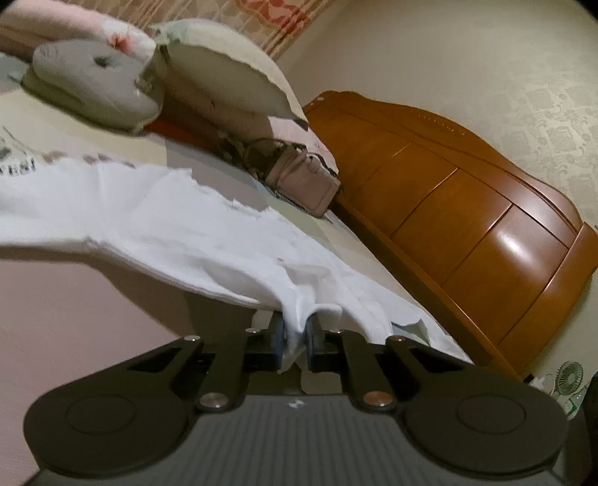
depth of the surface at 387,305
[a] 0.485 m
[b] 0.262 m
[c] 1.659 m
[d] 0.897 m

a

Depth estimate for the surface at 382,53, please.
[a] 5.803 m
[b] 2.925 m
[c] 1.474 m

c

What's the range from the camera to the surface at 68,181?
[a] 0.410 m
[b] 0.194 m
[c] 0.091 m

b

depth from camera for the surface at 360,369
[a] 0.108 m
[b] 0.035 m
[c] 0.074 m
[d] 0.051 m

c

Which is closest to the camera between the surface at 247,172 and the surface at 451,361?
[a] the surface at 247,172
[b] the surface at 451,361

b

